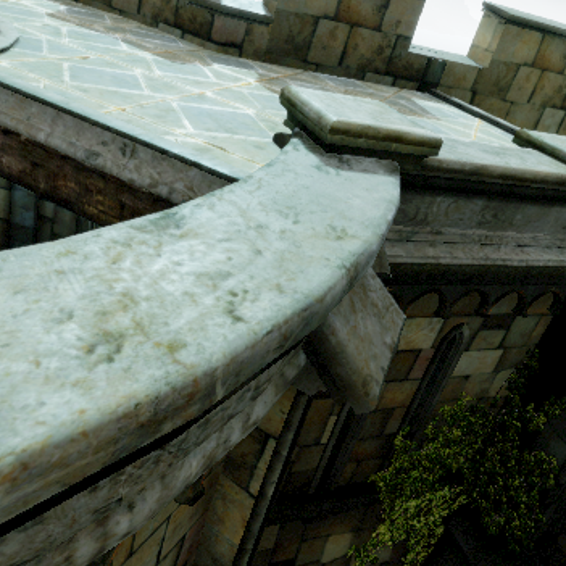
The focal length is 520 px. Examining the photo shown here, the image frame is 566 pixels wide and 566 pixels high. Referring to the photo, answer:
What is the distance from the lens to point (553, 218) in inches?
209

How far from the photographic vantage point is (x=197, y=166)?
2.91m

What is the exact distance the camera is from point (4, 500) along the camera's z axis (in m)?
1.16

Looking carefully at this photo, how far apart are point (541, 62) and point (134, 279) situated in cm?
928

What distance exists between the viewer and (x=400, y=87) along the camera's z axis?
7922mm

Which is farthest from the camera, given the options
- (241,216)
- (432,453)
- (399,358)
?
(432,453)

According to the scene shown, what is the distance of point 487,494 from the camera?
7385mm

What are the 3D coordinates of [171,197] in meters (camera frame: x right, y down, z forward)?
(-0.65, -0.51, 2.95)

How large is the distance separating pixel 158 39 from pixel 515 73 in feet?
19.8

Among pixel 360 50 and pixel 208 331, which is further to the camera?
pixel 360 50

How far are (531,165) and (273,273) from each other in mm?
3695

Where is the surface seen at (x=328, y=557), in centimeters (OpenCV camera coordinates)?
(58, 357, 764)

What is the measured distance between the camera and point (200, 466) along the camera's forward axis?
7.07ft

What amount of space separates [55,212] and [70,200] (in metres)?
6.85

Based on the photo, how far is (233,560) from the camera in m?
3.81

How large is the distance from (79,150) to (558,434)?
6.33 m

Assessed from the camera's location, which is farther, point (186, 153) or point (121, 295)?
point (186, 153)

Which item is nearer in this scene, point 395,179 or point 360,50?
point 395,179

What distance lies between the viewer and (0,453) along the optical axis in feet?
3.78

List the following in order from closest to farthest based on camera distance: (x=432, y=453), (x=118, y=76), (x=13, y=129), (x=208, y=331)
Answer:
(x=208, y=331) → (x=13, y=129) → (x=118, y=76) → (x=432, y=453)

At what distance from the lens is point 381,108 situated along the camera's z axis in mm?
4079

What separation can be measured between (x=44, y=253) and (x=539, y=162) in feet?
15.4

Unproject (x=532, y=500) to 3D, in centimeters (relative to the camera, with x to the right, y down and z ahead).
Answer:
(300, 255, 691)
